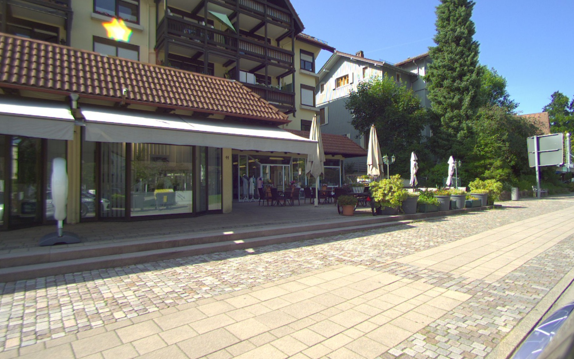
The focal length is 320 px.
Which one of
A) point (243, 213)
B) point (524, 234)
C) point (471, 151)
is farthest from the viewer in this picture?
point (471, 151)

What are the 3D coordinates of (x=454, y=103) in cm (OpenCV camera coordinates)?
(1229, -539, 2348)

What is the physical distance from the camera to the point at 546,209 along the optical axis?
14.6 meters

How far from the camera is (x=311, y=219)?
9.93 meters

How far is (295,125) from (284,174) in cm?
384

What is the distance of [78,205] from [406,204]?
1031cm

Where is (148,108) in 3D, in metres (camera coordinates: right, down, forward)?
(-4.14, -2.04, 9.58)

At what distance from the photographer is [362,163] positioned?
28.5 metres

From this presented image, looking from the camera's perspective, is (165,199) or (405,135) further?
(405,135)

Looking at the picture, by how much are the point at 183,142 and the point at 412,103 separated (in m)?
21.2

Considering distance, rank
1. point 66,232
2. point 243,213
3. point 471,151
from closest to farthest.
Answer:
point 66,232
point 243,213
point 471,151

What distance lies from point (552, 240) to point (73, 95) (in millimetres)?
11390

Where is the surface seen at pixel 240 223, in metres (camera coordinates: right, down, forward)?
(-1.25, 1.14, 8.67)

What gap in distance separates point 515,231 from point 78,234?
10.8 m

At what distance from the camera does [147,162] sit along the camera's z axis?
9.89 metres

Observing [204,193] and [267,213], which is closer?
[204,193]

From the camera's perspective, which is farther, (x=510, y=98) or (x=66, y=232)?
(x=510, y=98)

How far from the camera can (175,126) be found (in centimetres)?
721

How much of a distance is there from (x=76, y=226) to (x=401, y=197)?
951cm

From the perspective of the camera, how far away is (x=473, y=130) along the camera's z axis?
23186mm

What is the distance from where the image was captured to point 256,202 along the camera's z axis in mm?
18251

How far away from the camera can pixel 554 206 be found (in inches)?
627

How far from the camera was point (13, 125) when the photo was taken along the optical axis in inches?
212
